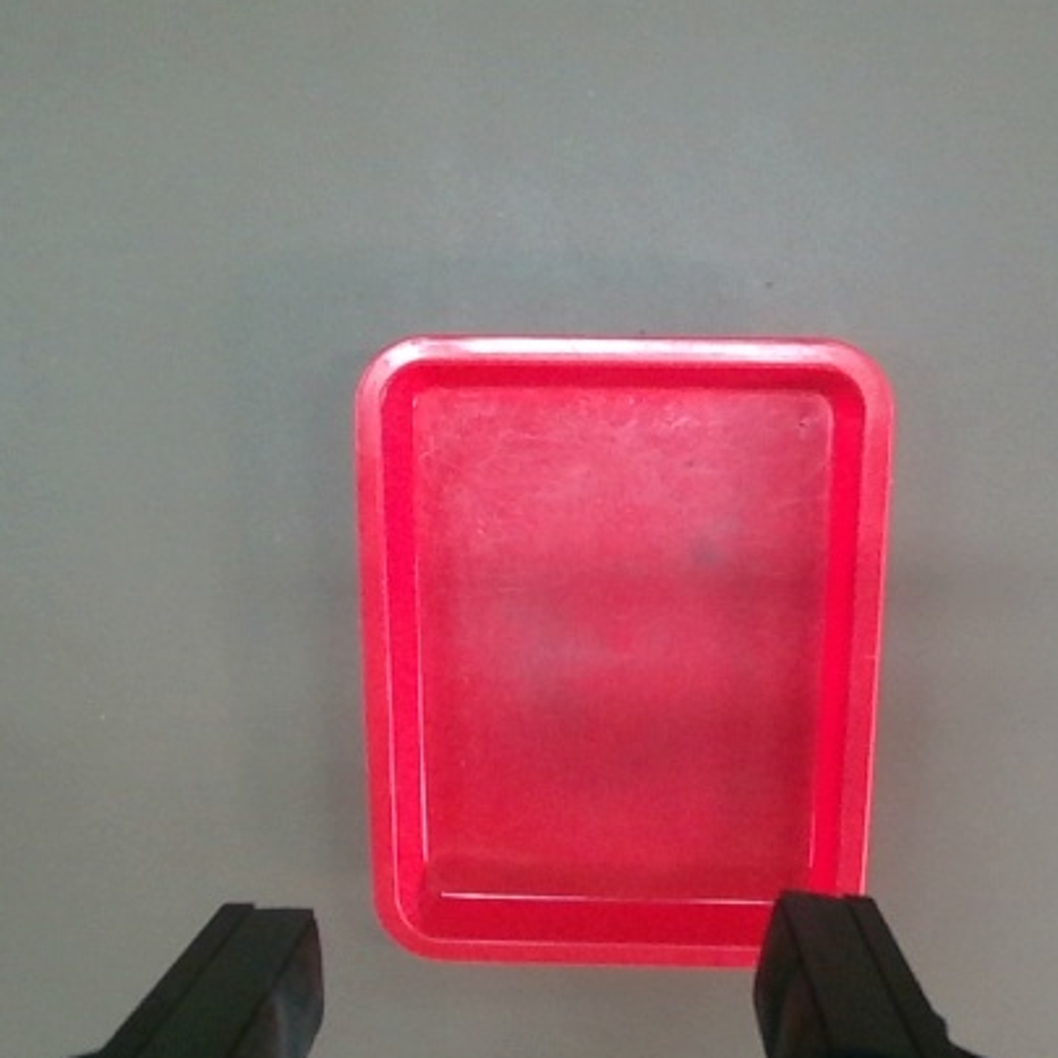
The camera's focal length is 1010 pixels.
Tell me the width of the red tray in the real world. Report lengths in cm. 26.2 cm
Tell me the distance from the viewpoint to the red tray. Report lengths in cm. 53.5 cm
